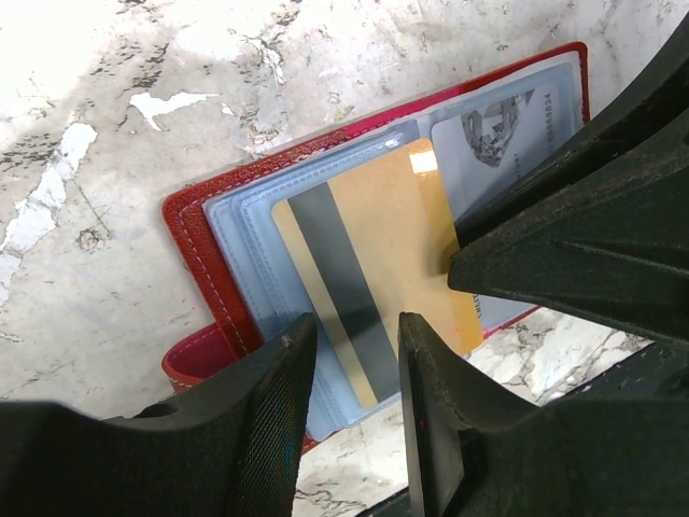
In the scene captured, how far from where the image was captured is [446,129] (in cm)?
15.1

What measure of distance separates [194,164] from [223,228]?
20mm

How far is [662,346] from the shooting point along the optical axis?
266 millimetres

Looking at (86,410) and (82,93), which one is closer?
(82,93)

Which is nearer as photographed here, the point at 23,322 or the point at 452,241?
the point at 23,322

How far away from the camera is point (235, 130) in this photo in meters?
0.13

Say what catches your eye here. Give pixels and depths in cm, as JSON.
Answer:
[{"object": "card holder", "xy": [187, 231], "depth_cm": 13.1}, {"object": "bench", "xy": [47, 129], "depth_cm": 11.6}]

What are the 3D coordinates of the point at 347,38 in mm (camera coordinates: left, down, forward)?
(-1, -65, 138)

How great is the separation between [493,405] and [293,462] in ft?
0.19

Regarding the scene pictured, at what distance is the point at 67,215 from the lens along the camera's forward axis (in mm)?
123

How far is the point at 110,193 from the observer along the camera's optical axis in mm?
126

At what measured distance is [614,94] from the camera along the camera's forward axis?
189 mm

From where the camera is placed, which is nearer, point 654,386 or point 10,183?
point 10,183

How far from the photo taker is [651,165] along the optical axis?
0.355 feet

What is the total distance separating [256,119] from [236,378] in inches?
3.00

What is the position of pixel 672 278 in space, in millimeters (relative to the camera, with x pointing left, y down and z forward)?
(-97, 6, 130)

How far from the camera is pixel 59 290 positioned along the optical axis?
0.13m

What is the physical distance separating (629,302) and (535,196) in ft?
0.14
